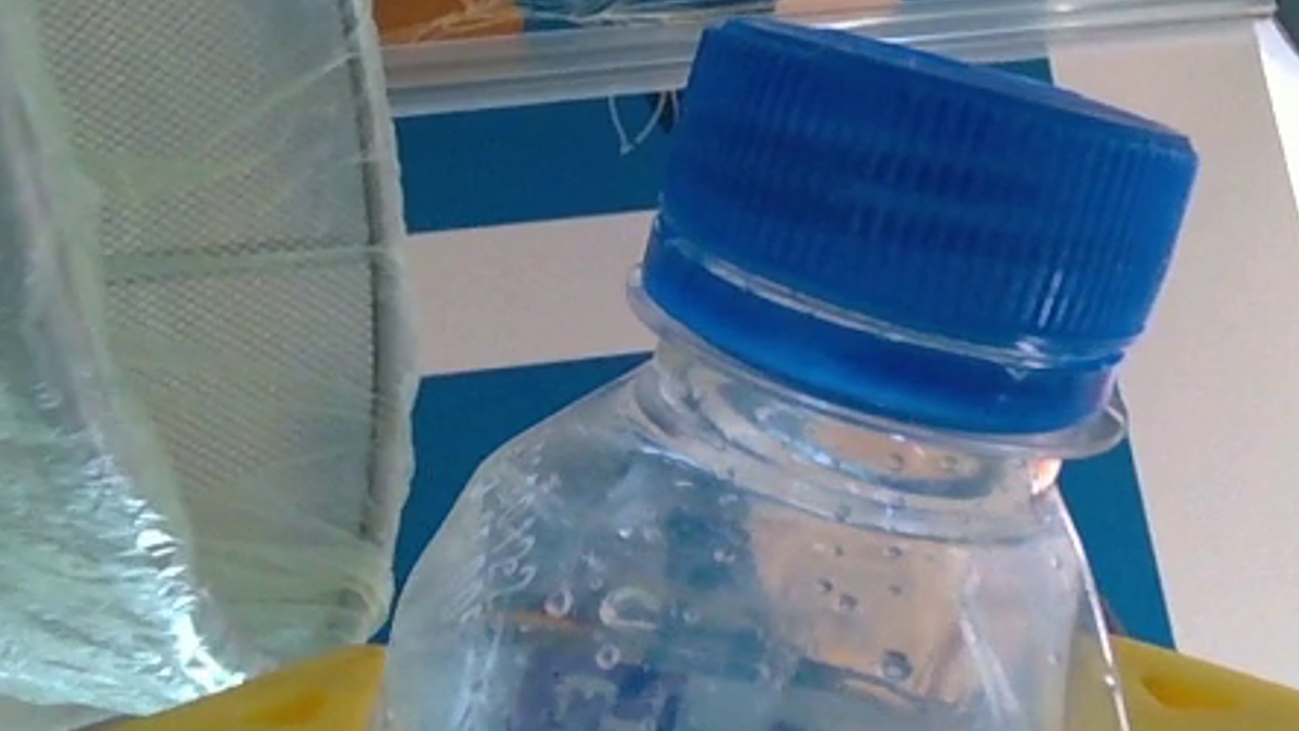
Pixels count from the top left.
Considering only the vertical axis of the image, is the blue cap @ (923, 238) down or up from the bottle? Up.
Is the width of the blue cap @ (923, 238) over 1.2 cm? Yes.
